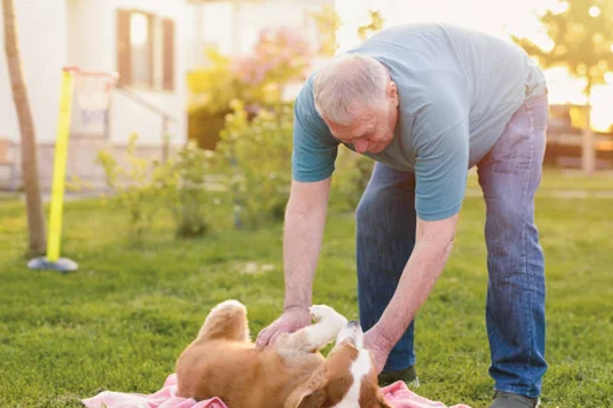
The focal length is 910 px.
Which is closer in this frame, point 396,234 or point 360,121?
point 360,121

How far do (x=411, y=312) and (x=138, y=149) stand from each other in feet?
44.2

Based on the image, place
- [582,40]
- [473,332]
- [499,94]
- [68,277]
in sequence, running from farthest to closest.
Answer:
[582,40] → [68,277] → [473,332] → [499,94]

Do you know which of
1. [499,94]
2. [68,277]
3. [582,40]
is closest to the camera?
[499,94]

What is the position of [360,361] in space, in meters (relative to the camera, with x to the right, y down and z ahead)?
(0.19, 0.55, 3.18)

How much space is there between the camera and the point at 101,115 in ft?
24.4

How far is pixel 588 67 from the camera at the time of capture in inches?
1090

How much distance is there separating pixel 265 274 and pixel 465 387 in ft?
9.53

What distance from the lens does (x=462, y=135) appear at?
10.4 feet

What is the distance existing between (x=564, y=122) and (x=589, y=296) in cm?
2310

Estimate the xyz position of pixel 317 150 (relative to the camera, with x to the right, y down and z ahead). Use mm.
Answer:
(45, -210, 3567)

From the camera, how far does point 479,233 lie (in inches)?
385

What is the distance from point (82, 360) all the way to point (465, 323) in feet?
7.47

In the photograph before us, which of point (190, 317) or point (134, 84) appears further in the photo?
point (134, 84)

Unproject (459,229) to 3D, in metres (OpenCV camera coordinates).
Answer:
(1.72, 0.29, 10.15)

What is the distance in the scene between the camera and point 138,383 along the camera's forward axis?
4207 mm

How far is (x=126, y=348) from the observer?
4760 mm

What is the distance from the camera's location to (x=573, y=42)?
27316 mm

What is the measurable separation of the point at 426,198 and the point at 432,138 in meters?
0.22

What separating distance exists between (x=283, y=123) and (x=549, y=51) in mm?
19955

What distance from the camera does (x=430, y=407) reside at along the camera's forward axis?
145 inches

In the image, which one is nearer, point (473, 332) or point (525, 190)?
point (525, 190)

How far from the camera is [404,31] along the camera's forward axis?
3539 millimetres
